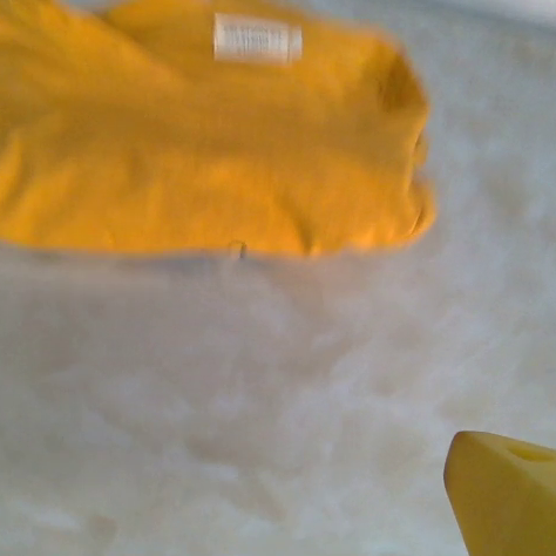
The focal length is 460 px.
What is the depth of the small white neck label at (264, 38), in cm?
24.3
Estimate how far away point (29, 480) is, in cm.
18.5
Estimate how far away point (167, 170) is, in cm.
21.5
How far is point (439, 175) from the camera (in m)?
0.32
